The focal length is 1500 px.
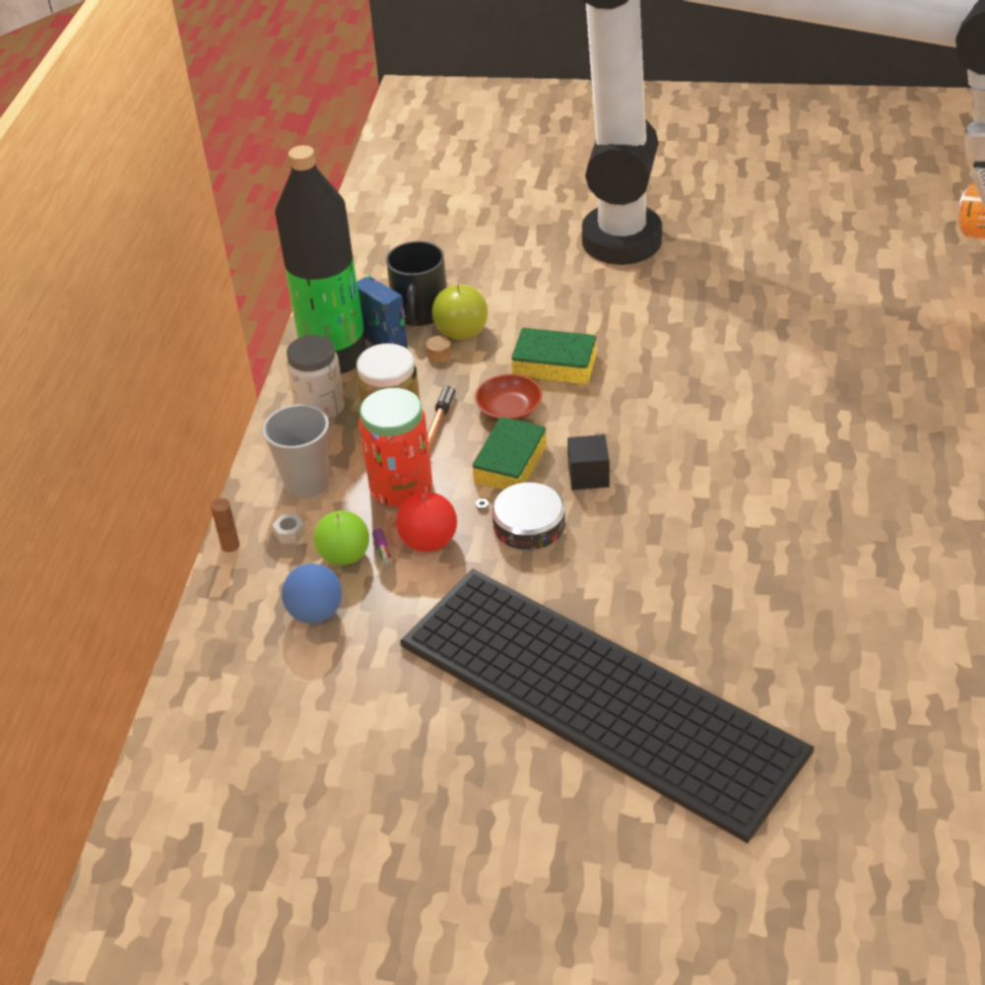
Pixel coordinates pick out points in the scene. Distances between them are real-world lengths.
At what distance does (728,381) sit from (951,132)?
27.92 inches

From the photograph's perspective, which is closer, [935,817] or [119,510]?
[935,817]

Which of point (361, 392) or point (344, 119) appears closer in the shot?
point (361, 392)

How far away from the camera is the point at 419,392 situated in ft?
6.163

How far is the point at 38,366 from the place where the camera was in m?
2.124

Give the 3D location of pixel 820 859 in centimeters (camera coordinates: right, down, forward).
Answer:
(31.2, 34.8, 142.3)

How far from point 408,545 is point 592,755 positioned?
349 mm

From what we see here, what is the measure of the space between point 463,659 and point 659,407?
48.2 cm

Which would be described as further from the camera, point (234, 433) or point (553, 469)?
point (234, 433)

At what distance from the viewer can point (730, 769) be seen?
1.481 meters

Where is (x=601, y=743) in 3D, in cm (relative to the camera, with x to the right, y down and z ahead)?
(11.0, 25.3, 151.4)

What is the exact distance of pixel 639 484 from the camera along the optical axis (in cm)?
180.5

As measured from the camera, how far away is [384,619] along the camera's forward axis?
5.483 ft

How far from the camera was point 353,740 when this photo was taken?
1.553 meters

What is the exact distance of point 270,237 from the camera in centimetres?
362.9

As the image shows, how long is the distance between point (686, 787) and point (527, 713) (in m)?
0.185

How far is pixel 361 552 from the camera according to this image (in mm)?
1711
